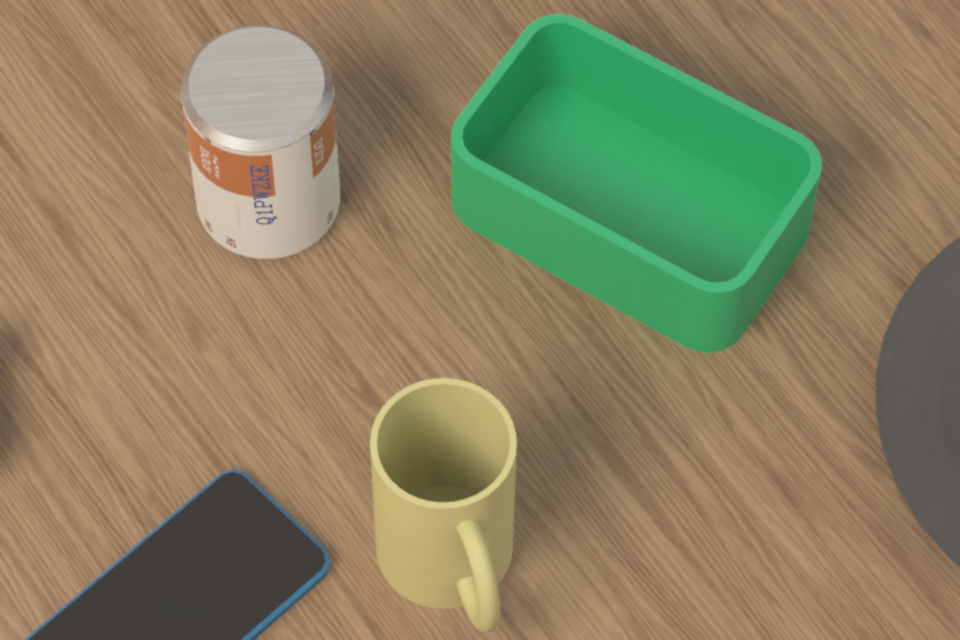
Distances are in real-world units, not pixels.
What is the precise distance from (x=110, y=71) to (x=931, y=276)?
1.457 feet

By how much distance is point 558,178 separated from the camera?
5.188 ft

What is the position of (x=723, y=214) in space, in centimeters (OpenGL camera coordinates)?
(12.5, 5.4, -157.1)

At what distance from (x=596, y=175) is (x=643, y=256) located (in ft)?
0.338

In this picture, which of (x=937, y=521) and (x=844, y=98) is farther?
(x=844, y=98)

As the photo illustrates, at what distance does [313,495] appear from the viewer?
149.4 centimetres

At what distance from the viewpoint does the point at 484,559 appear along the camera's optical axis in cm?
137.5

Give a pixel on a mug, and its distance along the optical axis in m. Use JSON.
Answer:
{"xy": [443, 464], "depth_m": 1.472}

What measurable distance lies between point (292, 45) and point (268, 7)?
0.494 ft

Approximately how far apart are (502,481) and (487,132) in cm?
25.6

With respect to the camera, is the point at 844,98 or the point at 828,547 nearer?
the point at 828,547

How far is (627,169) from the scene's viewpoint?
1.584m

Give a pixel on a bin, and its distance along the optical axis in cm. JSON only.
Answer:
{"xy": [633, 181], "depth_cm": 158.1}

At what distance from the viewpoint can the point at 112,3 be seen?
1.638 metres

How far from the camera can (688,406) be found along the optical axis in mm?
1520

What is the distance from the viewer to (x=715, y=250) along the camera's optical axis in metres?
1.561

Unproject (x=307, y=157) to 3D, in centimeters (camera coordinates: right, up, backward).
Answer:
(-8.4, 7.9, -148.8)

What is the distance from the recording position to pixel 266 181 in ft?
4.889
